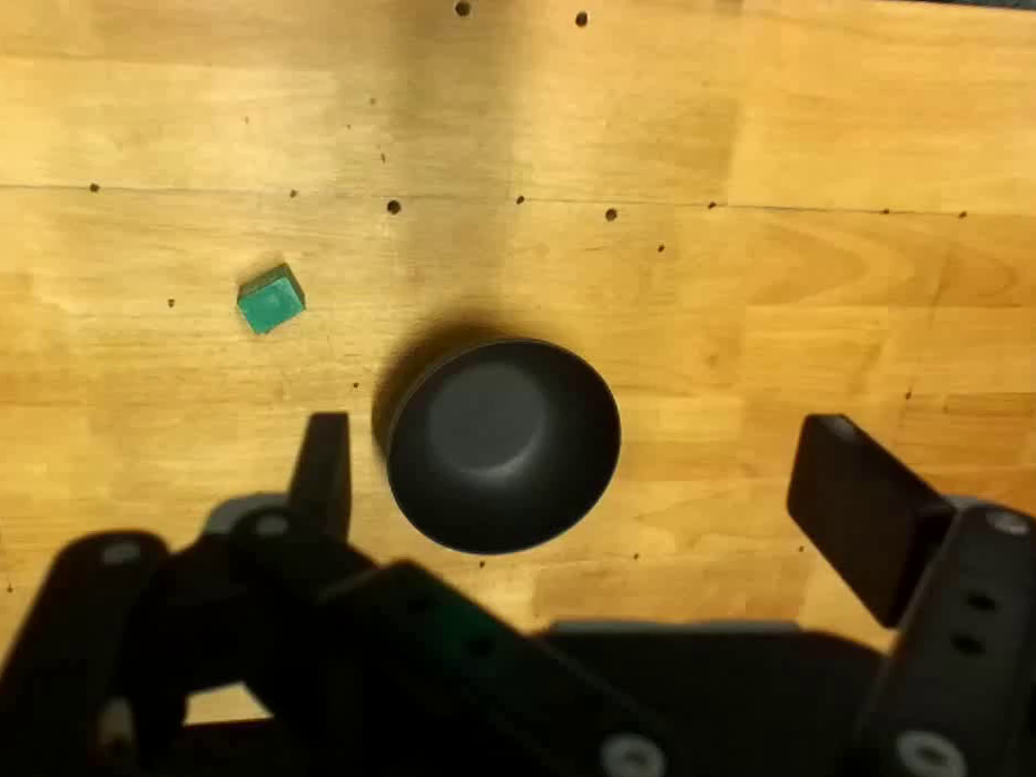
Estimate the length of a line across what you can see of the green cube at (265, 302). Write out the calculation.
Physical size ≈ 4.1 cm
Endpoints: (244, 315), (298, 284)
Size in the image = √((298 − 244)² + (315 − 284)²) = 62 px
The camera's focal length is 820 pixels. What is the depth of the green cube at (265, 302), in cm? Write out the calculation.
Depth = focal length × physical size / size in the image = 820 × 4.1 / 62 = 54.2 cm
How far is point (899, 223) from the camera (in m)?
0.602
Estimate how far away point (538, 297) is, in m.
0.580
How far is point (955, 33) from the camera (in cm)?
55.8
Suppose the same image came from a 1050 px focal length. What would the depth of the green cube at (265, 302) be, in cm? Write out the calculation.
Depth = focal length × physical size / size in the image = 1050 × 4.1 / 62 = 69.4 cm
